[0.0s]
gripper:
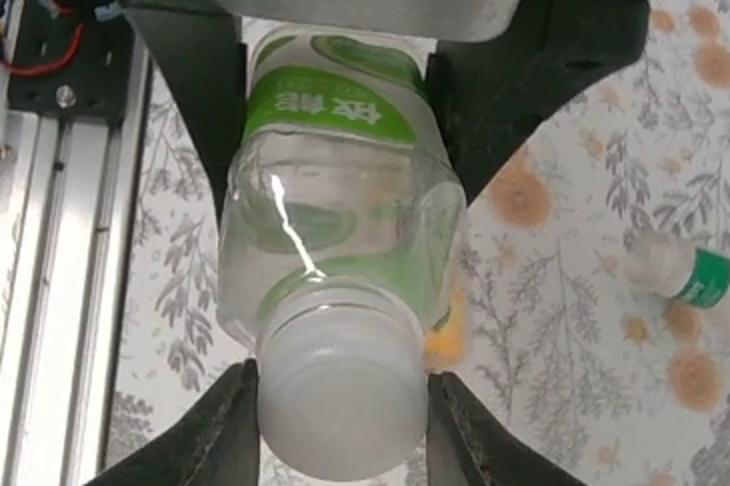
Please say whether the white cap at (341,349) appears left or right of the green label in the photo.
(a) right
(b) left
(b)
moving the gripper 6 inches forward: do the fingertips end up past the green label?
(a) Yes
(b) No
(b)
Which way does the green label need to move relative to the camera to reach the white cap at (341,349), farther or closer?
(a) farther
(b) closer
(b)
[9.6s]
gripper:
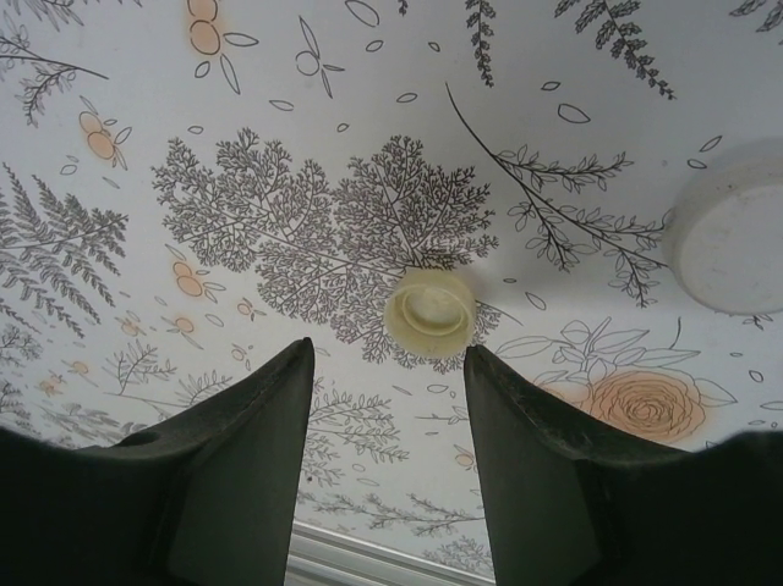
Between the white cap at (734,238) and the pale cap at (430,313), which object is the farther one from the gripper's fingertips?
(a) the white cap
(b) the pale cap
(a)
